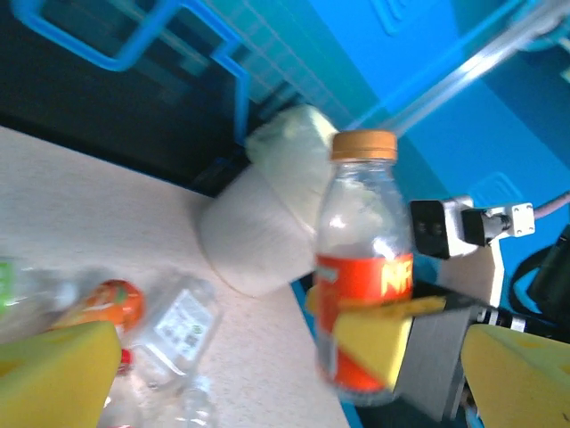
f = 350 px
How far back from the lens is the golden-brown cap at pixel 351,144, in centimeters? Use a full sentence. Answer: The golden-brown cap at pixel 351,144 lies at roughly 19 centimeters from the camera.
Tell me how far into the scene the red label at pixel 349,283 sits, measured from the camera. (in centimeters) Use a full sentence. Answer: The range from the camera to the red label at pixel 349,283 is 19 centimeters.
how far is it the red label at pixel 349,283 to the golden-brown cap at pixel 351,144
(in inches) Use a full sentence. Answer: The 3D distance between the red label at pixel 349,283 and the golden-brown cap at pixel 351,144 comes to 3 inches.
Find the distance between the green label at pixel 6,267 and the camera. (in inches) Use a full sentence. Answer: The green label at pixel 6,267 appears at a camera distance of 12 inches.
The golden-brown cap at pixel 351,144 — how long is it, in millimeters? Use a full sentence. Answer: End to end, the golden-brown cap at pixel 351,144 spans about 36 millimeters.
